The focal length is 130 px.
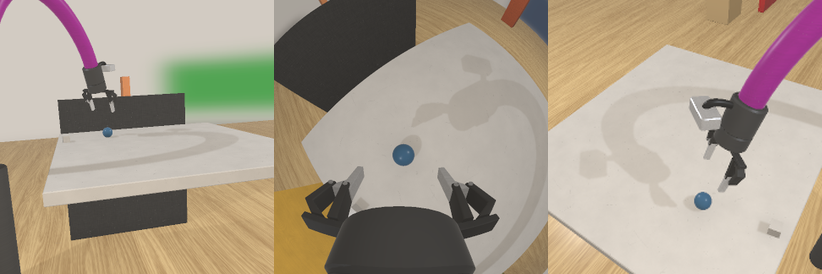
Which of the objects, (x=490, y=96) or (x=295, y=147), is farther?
(x=295, y=147)

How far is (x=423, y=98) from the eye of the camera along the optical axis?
268mm

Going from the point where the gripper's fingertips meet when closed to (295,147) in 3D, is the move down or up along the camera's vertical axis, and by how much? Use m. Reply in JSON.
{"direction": "down", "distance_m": 0.073}

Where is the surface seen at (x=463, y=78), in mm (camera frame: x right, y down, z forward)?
(132, -145, 278)

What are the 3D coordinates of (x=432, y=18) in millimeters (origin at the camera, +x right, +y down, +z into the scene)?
(328, -1587, 1201)

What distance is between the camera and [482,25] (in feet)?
4.00

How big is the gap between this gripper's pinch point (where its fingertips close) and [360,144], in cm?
14.8

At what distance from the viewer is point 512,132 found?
257mm

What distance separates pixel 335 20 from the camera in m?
0.27

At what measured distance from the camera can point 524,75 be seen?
290mm

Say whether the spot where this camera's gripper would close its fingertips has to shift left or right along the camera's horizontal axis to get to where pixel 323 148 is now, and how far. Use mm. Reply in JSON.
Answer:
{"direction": "left", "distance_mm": 191}

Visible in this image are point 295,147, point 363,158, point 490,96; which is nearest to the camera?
point 363,158

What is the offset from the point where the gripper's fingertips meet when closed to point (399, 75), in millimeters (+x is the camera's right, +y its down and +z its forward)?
(-15, -186, 139)

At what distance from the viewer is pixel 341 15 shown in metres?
0.27

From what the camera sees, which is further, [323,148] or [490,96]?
[490,96]

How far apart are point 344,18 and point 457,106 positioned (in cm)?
51.0

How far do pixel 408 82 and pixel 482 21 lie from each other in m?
2.31

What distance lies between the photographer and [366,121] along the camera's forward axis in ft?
0.85

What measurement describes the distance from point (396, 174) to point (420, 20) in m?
1.84

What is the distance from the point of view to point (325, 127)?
258 millimetres

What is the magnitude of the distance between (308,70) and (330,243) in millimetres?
745

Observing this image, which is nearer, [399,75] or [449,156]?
[449,156]

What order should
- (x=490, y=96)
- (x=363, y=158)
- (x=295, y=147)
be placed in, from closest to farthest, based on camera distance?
(x=363, y=158) < (x=490, y=96) < (x=295, y=147)

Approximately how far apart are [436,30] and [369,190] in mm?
1692

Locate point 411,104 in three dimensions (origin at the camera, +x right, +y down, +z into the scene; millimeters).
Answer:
(1, -68, 265)

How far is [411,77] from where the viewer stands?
0.908 ft

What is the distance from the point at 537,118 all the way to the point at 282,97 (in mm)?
2258
